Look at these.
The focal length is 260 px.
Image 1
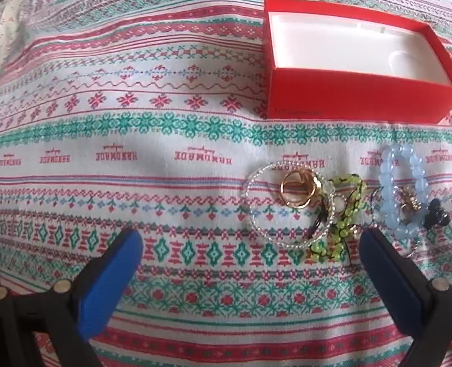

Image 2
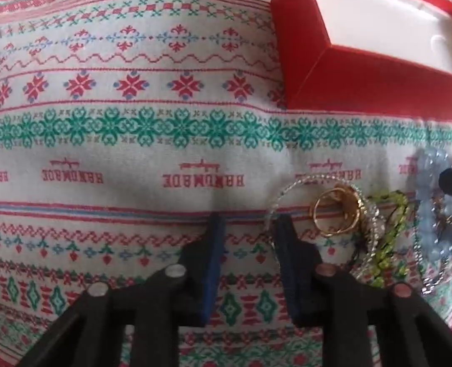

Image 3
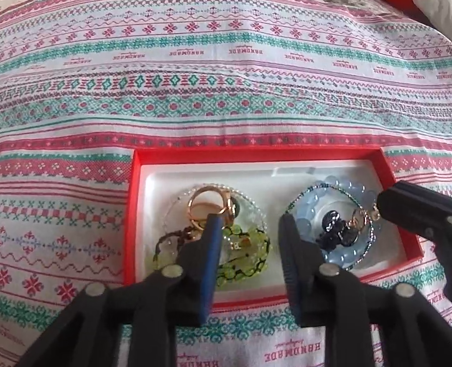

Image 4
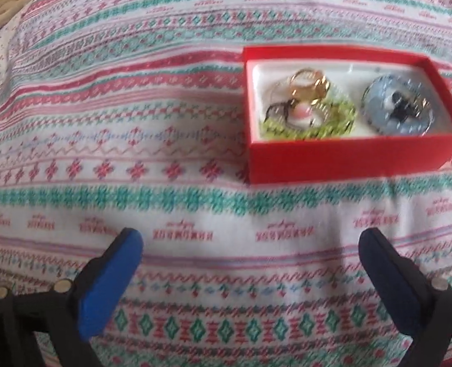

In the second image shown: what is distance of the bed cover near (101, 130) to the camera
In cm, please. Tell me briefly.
Maybe 10.6 cm.
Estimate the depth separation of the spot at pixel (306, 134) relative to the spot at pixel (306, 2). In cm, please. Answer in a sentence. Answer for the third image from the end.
My estimate is 4.0 cm.
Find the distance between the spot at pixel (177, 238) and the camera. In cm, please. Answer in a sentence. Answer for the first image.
That's 16.6 cm.
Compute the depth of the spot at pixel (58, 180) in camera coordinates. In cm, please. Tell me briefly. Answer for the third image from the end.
Close to 11.1 cm.
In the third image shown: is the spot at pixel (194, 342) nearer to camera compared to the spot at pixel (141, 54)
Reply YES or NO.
YES
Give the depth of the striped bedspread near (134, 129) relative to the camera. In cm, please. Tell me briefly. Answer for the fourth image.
Around 19.8 cm.
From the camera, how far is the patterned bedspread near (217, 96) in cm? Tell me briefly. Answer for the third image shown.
About 22.2 cm from the camera.
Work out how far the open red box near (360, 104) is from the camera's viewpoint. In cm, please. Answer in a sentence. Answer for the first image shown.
The open red box near (360, 104) sits about 16.7 cm away.
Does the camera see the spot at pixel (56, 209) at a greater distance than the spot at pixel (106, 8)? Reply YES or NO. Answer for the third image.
NO
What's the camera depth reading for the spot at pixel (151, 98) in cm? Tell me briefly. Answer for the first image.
19.0 cm.
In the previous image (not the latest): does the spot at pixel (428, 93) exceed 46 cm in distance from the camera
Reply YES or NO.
NO
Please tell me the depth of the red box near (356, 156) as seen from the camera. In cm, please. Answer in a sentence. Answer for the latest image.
I'd say 14.9 cm.
